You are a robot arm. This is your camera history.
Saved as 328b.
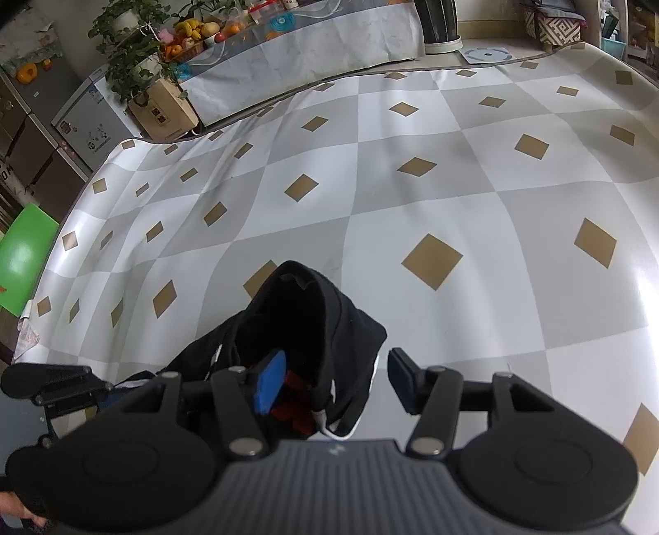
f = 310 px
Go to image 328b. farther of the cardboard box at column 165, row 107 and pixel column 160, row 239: cardboard box at column 165, row 107
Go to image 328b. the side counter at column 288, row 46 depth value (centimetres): 108.1
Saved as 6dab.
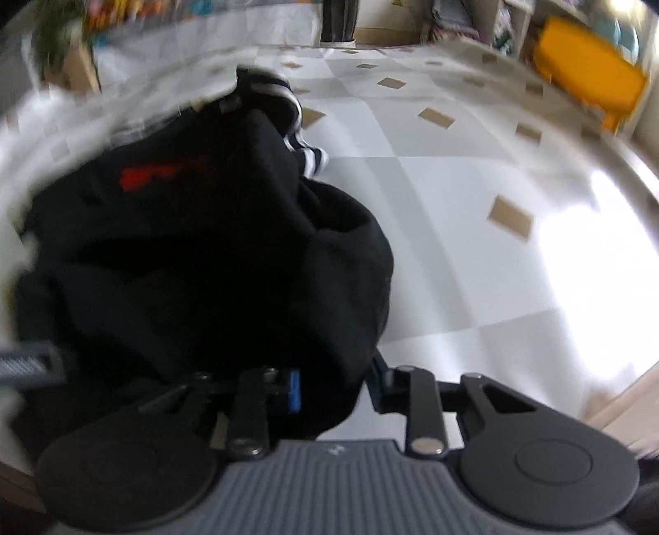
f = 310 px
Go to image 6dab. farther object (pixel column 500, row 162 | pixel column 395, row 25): pixel column 395, row 25
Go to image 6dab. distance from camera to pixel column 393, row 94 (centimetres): 40.8
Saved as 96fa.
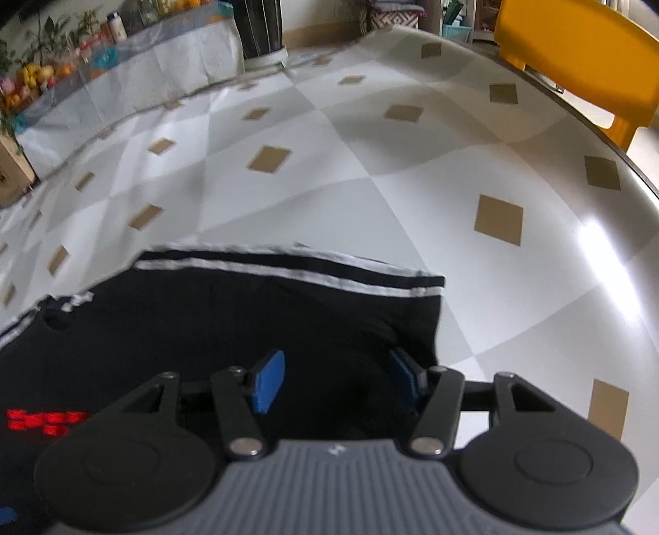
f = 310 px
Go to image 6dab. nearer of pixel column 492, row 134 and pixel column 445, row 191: pixel column 445, row 191
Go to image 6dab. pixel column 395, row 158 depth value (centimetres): 28.0
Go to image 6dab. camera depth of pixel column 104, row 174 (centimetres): 26.1
